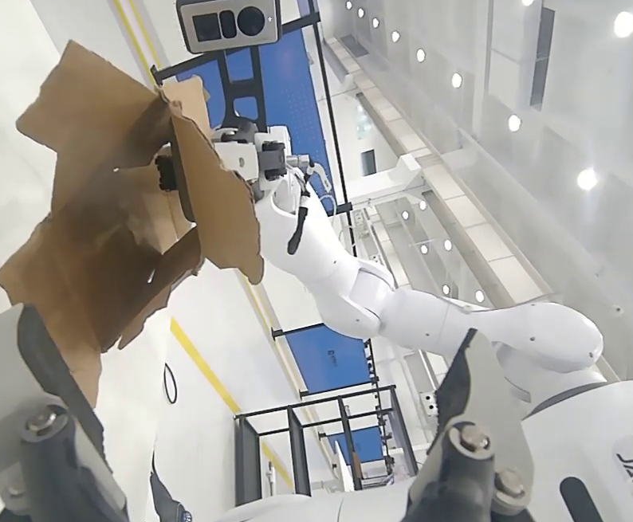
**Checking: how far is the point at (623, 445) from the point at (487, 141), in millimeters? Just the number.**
6057

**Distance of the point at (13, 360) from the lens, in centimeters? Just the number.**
7.3

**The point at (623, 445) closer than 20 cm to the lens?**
No

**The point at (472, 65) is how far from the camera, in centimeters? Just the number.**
560.6

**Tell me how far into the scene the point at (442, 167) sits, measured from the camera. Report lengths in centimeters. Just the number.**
635.0

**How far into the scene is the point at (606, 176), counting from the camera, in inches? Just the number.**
169.6

